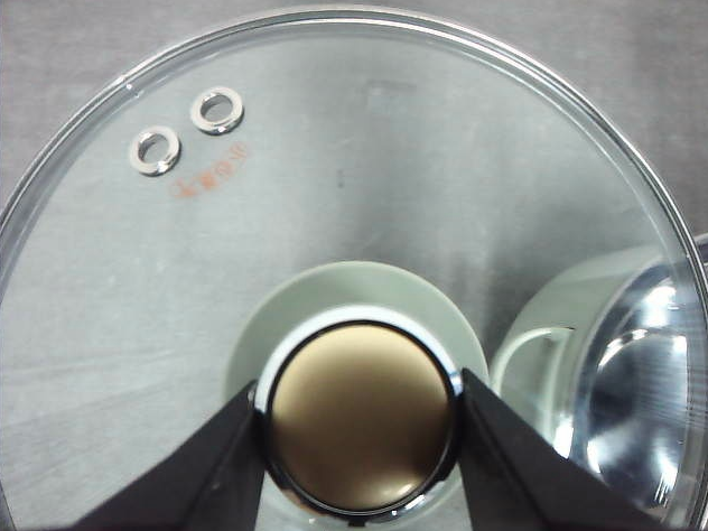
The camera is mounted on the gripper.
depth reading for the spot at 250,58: 43.5 cm.
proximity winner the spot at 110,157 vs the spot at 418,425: The spot at 418,425.
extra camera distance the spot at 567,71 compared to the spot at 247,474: 34.0 cm.
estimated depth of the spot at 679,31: 45.5 cm.
